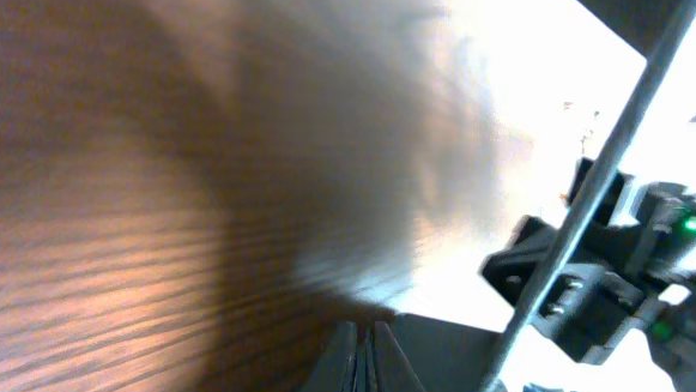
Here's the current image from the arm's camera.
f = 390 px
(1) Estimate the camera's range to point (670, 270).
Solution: 25.5 cm
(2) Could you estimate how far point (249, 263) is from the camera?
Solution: 17.8 cm
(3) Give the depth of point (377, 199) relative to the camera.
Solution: 27.7 cm
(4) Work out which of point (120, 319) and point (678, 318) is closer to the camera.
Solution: Point (120, 319)
